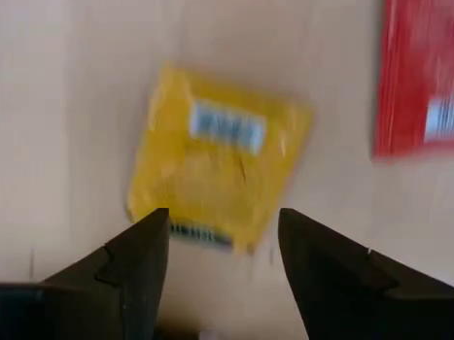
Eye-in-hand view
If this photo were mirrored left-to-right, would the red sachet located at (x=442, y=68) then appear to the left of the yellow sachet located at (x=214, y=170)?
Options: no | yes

yes

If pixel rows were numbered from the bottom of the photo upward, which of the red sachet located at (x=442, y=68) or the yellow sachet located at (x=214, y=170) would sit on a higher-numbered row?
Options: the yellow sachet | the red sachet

the red sachet

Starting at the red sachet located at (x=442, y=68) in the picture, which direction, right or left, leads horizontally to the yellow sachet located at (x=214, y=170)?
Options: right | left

left

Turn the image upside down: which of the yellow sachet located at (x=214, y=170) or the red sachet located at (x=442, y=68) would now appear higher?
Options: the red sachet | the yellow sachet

the yellow sachet

